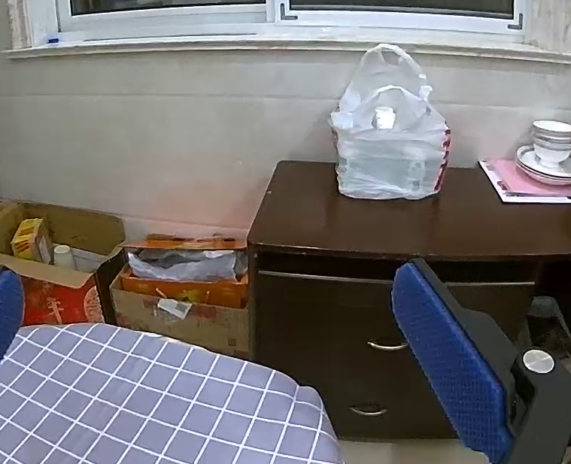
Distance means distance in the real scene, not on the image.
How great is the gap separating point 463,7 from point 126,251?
3.681ft

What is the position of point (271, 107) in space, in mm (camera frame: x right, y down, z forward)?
(-32, -315, 1154)

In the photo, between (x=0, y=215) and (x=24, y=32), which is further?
(x=0, y=215)

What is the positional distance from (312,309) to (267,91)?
56.4cm

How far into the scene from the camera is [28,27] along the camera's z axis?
111.2 cm

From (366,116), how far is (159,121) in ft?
1.998

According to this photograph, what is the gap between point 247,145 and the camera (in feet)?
3.991

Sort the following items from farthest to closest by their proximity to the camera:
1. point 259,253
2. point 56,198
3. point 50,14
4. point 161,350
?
point 56,198 > point 50,14 > point 259,253 > point 161,350

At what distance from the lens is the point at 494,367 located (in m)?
0.084

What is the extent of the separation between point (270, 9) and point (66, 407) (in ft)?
3.423

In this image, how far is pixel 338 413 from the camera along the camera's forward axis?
109.1 centimetres

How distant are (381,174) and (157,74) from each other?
2.112 feet

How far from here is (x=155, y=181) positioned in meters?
1.319

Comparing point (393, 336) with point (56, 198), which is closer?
point (393, 336)

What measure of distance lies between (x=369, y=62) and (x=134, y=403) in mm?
883

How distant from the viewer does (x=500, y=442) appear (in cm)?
7.5

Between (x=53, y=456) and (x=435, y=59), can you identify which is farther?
(x=435, y=59)

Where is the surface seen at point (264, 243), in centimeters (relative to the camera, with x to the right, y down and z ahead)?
(-3.8, 2.1, 85.9)

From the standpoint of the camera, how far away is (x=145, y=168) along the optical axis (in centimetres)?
130.3

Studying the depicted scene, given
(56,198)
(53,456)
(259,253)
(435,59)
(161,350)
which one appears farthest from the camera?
(56,198)

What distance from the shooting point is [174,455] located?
40.6 cm

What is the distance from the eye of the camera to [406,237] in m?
0.871

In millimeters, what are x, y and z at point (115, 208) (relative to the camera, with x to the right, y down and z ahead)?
(-533, -64, 1397)
